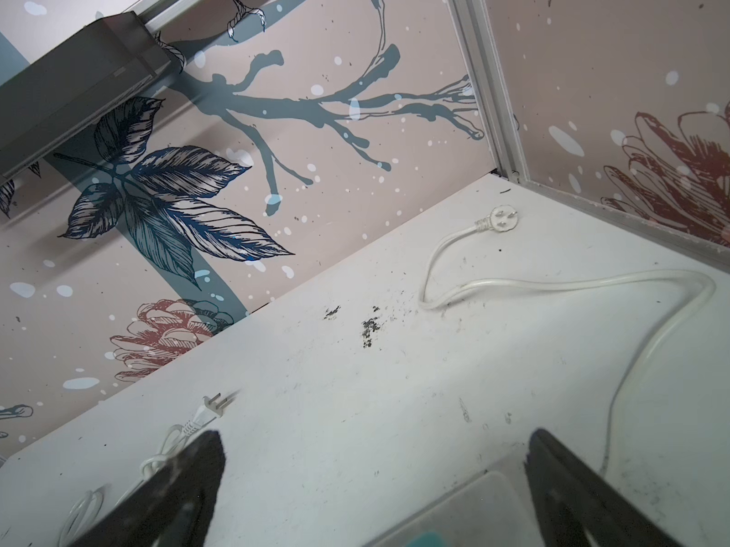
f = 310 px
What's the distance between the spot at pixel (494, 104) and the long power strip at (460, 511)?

53.6 cm

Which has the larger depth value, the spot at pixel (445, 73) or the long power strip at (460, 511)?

The spot at pixel (445, 73)

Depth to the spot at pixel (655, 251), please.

26.2 cm

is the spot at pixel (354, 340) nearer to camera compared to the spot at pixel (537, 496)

No

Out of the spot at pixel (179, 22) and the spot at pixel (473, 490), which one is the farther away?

The spot at pixel (179, 22)

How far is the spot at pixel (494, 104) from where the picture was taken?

50.4 cm

